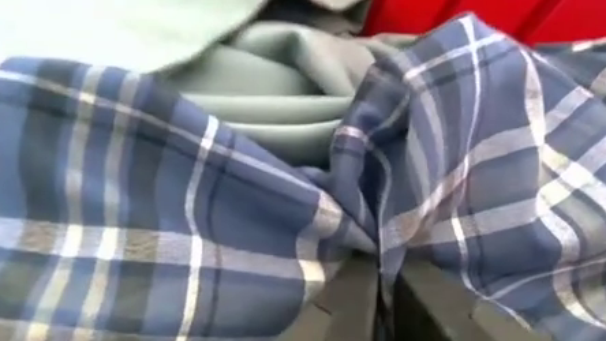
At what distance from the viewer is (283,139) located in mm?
106

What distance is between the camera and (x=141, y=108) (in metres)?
0.089

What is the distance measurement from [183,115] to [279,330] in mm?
48

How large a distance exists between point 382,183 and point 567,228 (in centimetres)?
4.8

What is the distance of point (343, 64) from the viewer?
4.70 inches

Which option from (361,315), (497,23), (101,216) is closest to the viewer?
(361,315)

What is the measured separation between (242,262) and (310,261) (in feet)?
0.048

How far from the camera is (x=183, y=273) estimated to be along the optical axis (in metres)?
0.089

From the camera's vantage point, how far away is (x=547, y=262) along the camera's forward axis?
10.5 centimetres

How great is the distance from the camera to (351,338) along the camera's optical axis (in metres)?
0.061

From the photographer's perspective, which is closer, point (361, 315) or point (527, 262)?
point (361, 315)

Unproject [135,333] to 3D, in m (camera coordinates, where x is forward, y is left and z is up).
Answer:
(0.084, 0.031, -0.031)

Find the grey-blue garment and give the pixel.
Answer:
(101,8)

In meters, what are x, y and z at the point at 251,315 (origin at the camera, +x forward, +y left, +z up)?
(0.089, 0.010, -0.030)

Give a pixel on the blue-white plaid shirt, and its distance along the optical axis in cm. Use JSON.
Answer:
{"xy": [101, 239], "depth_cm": 8.9}

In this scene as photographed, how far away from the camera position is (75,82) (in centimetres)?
8.8

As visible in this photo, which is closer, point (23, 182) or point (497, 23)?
point (23, 182)

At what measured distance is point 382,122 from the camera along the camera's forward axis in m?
0.104

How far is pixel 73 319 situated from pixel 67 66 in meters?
0.048
